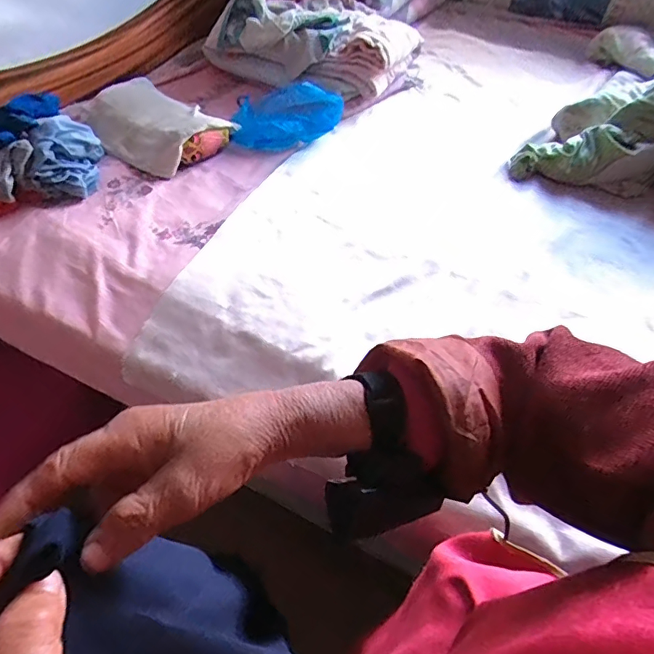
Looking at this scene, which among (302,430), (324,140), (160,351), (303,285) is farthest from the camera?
(324,140)

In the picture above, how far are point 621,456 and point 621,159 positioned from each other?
3.773 ft

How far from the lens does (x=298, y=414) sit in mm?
258

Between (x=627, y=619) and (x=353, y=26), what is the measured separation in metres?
1.427

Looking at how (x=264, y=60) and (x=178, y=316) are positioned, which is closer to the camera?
(x=178, y=316)

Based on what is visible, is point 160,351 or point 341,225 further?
point 341,225

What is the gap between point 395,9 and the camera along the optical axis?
1450mm

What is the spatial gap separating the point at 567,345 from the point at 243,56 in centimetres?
131.8

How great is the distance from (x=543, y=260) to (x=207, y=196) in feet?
2.280

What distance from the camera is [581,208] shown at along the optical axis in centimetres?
108.2

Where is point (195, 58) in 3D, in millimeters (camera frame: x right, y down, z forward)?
(-378, -771, 1371)

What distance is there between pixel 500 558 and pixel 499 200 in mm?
834

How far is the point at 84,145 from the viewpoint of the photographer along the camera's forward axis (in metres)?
0.989

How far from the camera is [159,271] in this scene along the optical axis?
84.3 cm

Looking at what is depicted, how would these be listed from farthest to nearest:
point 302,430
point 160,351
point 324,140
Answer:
point 324,140 → point 160,351 → point 302,430

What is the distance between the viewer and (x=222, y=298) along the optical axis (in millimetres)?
812

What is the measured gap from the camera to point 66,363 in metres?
0.879

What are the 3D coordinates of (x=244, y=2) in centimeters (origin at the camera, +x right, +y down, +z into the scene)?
(-21.4, -83.8, 123.1)

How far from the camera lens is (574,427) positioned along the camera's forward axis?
264 mm

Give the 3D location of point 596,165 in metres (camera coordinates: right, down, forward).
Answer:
(0.646, -0.386, 1.143)

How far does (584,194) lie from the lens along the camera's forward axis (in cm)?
116.7

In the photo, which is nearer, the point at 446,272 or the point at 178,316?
the point at 178,316

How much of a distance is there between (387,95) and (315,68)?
23.3 centimetres
